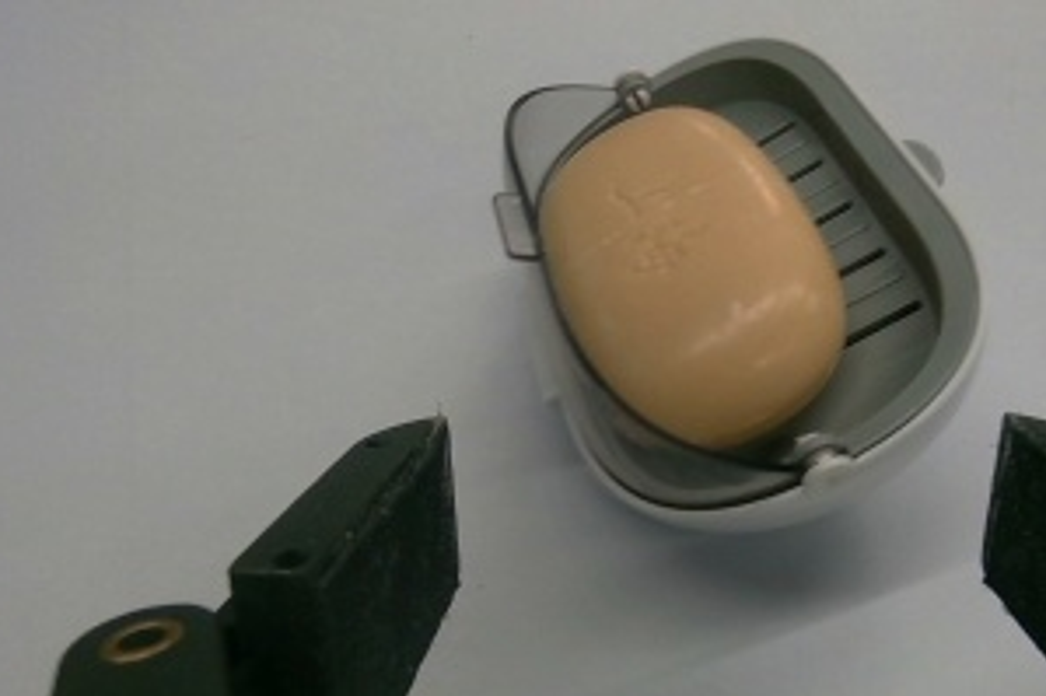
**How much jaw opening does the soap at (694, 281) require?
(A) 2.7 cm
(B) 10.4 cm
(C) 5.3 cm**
C

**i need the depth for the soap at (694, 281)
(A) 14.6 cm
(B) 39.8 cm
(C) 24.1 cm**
A

